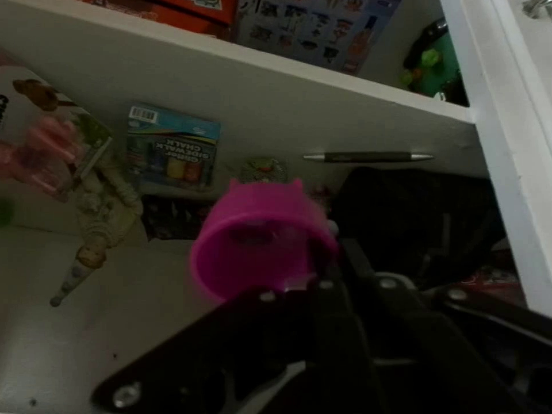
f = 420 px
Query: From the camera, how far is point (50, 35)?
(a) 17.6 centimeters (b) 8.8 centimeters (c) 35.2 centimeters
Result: (c) 35.2 centimeters
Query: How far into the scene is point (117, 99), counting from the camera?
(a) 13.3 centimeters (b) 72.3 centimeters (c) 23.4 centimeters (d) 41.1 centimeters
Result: (d) 41.1 centimeters
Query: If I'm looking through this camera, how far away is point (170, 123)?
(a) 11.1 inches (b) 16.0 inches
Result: (b) 16.0 inches
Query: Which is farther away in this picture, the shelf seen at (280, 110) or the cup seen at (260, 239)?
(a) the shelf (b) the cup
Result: (a) the shelf
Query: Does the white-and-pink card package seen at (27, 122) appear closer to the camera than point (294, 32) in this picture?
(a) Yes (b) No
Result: (a) Yes
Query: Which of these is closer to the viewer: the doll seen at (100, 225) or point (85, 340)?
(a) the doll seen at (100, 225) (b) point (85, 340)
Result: (a) the doll seen at (100, 225)
